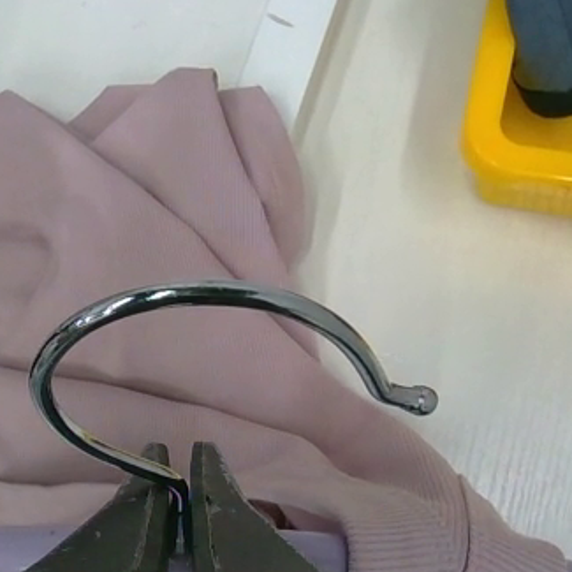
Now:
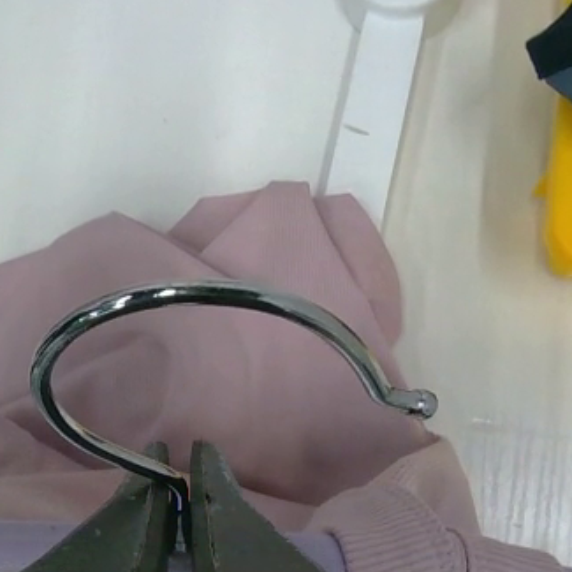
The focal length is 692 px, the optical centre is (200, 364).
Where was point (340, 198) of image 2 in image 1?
[249, 90]
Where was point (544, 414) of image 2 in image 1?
[450, 352]
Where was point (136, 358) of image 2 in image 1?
[12, 250]
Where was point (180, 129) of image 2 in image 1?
[98, 13]
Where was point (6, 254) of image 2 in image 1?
out of view
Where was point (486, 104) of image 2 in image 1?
[431, 8]
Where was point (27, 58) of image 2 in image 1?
out of view
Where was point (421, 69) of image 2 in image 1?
out of view
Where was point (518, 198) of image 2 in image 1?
[452, 113]
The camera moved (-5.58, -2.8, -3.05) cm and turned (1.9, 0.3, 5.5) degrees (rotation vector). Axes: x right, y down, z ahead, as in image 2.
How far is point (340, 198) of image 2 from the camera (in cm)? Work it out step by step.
Same point in image 1: (249, 90)
Lens distortion: small
With the camera's turn undone = (249, 90) rotated by (-1.9, -0.3, -5.5) degrees = (220, 113)
Parallax in x = 220 − 340 = -120 px
Pixels from centre = 220 − 200 = 20 px
Depth = (focal length × move right − pixels from centre × move ahead) / parallax = (692 × (-5.58) − 20 × (-3.05)) / (-120) = (-3861.36 − (-61)) / (-120) = -3800.36 / (-120) = 31.7 cm
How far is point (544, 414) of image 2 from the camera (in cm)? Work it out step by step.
Same point in image 1: (450, 352)
Lens distortion: small
With the camera's turn undone = (450, 352) rotated by (-1.9, -0.3, -5.5) degrees = (445, 351)
Parallax in x = 445 − 544 = -99 px
Pixels from centre = 445 − 200 = 245 px
Depth = (focal length × move right − pixels from centre × move ahead) / parallax = (692 × (-5.58) − 245 × (-3.05)) / (-99) = (-3861.36 − (-747.25)) / (-99) = -3114.11 / (-99) = 31.5 cm
